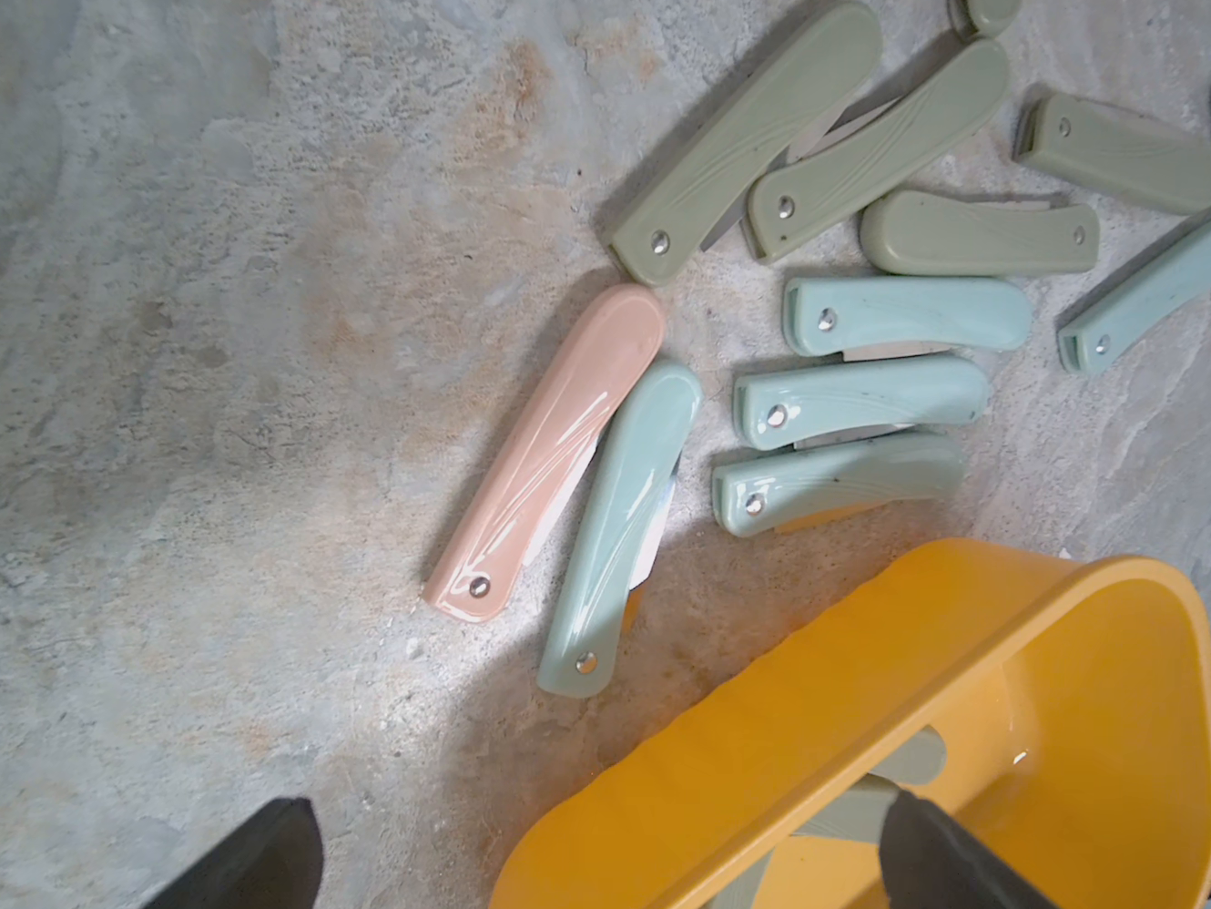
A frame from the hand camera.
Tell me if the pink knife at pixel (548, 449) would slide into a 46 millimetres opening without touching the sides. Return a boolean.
True
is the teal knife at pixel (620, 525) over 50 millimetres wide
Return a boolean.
False
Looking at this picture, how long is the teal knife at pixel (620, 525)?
My estimate is 95 millimetres.
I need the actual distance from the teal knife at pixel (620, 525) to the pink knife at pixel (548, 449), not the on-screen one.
About 31 millimetres apart.
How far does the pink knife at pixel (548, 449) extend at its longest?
I make the pink knife at pixel (548, 449) about 96 millimetres.
